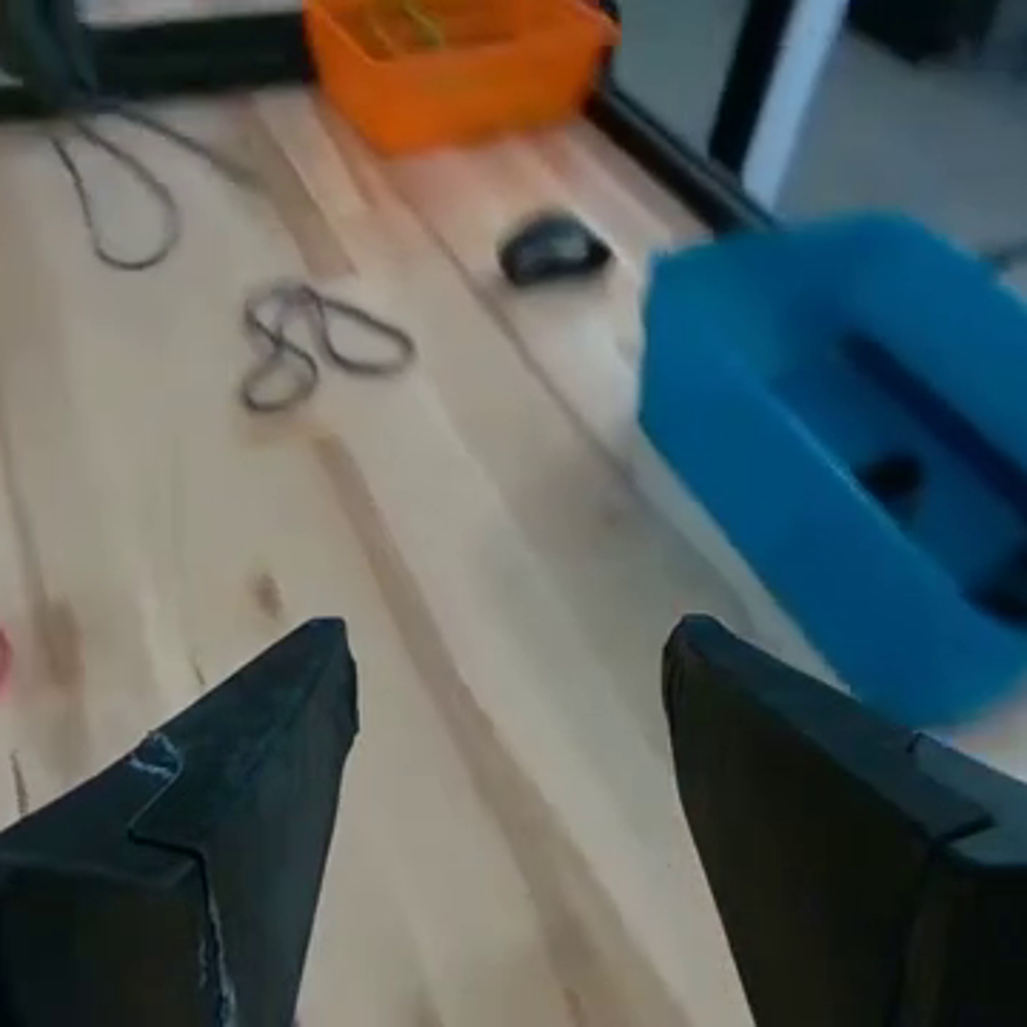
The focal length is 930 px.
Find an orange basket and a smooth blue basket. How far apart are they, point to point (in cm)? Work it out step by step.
Orange basket: pixel (443, 69), depth ≈ 48.1 cm
Smooth blue basket: pixel (848, 346), depth ≈ 40.1 cm
Gap across the image ≈ 23.5 cm
Depth gap = 48.1 − 40.1 = 8.0 cm
Distance = √(gap across the image² + depth gap²) = √(23.5² + 8.0²) = 24.8 cm
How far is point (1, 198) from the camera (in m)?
0.462
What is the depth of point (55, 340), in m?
0.388
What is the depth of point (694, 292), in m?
0.354
